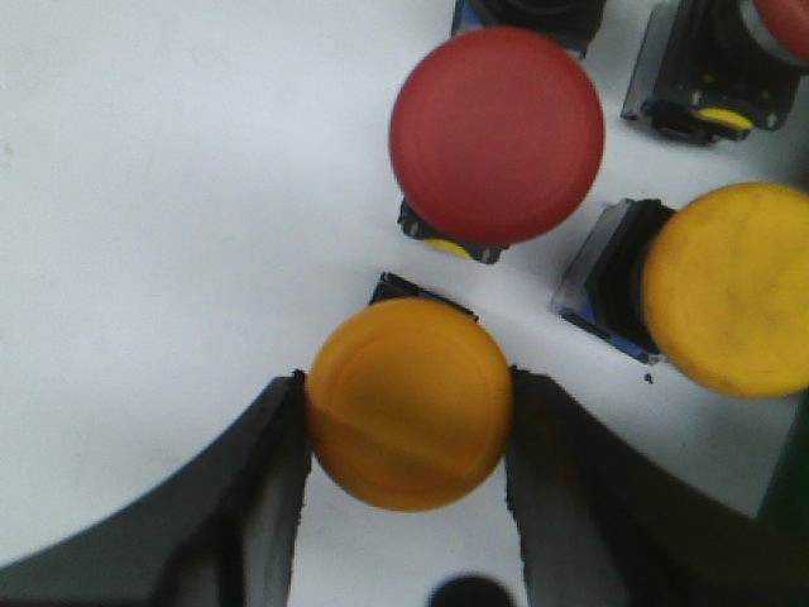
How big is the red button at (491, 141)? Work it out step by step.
True size ≈ 3.8 cm
Edge pixels: (419, 214), (573, 60)
Size in the image = sqrt((573 - 419)^2 + (214 - 60)^2) = 218 px
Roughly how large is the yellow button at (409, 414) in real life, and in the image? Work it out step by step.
True size ≈ 3.8 cm
Edge pixels: (409, 299), (409, 510)
Size in the image = 510 - 299 = 211 px
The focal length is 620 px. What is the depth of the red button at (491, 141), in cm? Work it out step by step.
Depth = focal length * true size / size in the image = 620 * 3.8 / 218 = 10.8 cm
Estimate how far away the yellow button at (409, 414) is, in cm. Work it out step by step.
Depth = focal length * true size / size in the image = 620 * 3.8 / 211 = 11.2 cm
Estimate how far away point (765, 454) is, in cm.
18.5
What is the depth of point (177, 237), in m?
0.188
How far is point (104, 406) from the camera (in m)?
0.190
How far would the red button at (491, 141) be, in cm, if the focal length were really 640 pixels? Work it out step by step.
Depth = focal length * true size / size in the image = 640 * 3.8 / 218 = 11.2 cm
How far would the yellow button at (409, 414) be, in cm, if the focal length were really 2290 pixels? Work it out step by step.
Depth = focal length * true size / size in the image = 2290 * 3.8 / 211 = 41.2 cm
